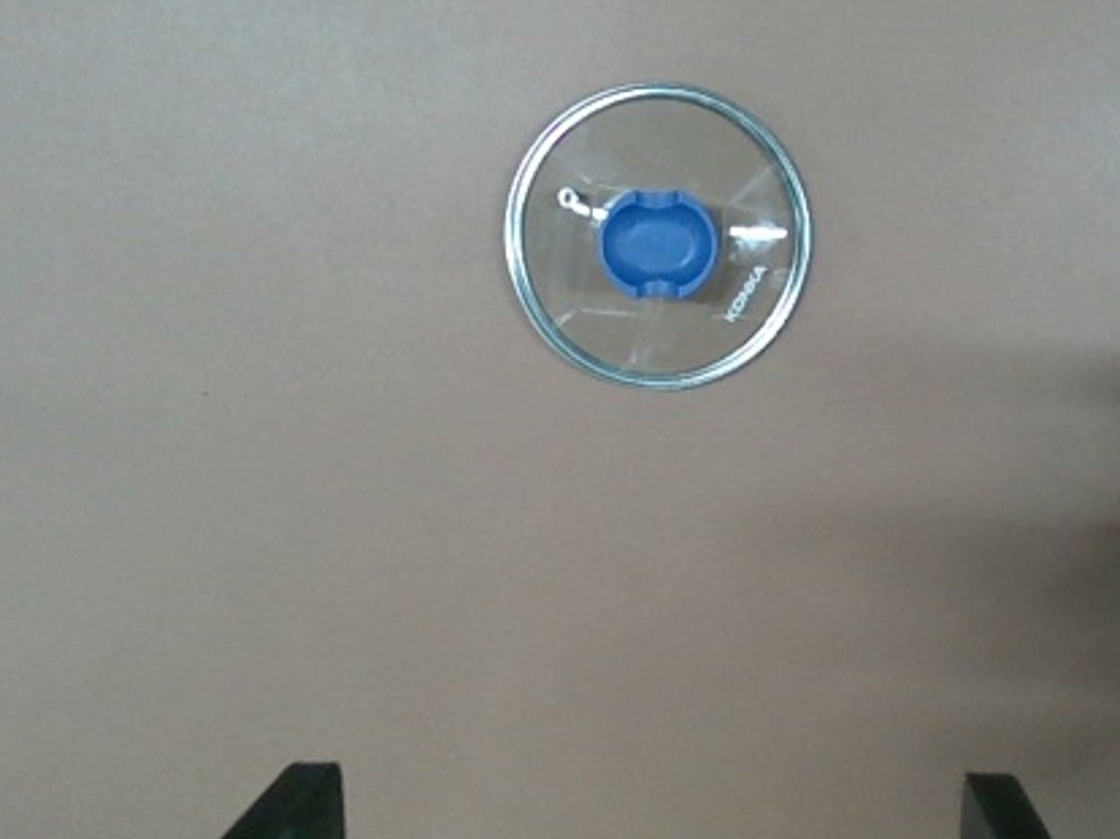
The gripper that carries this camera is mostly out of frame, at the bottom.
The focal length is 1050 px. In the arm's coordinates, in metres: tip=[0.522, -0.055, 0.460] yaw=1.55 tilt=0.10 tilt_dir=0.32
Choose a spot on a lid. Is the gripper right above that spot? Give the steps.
Lid: at (658, 234)
Going straight down, the gripper lands at: (675, 397)
Offset right in the picture ≈ -0.005 m
Offset up in the picture ≈ 0.095 m
Picture right, in the arm's axes = (cos(yaw), sin(yaw)) = (cos(1.55), sin(1.55)) = (0.021, 1.000)
Picture up, in the arm's axes = (-sin(yaw), cos(yaw)) = (-1.000, 0.021)
Move = offset right × picture right + offset up × picture up = -0.005 × (0.021, 1.000) + 0.095 × (-1.000, 0.021) = (-0.095, -0.003) m
New position = tip + move = (0.522, -0.055) + (-0.095, -0.003) = (0.427, -0.058) m
Length of the move = √((-0.095)² + (-0.003)²) = 0.095 m
Lined up (within 0.02 m)? 0.095 ≥ 0.02, so no
